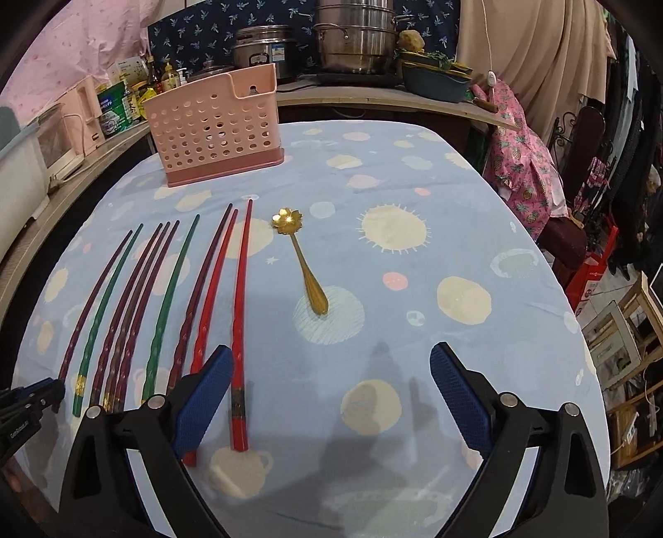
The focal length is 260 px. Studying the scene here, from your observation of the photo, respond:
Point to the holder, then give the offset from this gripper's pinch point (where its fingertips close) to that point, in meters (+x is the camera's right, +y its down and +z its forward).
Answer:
(216, 128), offset (-0.152, -0.230, 0.136)

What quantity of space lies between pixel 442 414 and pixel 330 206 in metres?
0.209

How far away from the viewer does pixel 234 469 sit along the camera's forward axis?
10.9cm

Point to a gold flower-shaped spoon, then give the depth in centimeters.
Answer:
[304, 265], 20.4 centimeters

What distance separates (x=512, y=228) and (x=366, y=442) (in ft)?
0.860

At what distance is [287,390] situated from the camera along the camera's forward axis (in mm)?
143

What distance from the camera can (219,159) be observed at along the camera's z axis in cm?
30.1

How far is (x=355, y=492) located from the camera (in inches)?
4.03

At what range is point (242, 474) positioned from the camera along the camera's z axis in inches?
4.24

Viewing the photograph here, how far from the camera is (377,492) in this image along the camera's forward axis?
0.334 ft

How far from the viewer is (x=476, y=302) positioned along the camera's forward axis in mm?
177

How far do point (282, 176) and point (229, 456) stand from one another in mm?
296

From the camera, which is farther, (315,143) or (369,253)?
(315,143)

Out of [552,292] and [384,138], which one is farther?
[384,138]

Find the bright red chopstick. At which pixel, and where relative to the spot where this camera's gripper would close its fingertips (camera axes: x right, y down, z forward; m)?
(240, 314), offset (-0.067, -0.011, 0.044)

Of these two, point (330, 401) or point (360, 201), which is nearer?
point (330, 401)

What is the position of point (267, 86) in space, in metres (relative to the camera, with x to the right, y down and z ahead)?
(-0.094, -0.271, 0.280)

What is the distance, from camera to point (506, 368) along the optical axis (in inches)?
5.56

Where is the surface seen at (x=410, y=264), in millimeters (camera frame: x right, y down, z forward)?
(63, -11, 203)

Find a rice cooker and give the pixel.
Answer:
(265, 47)

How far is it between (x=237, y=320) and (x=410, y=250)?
0.150 meters
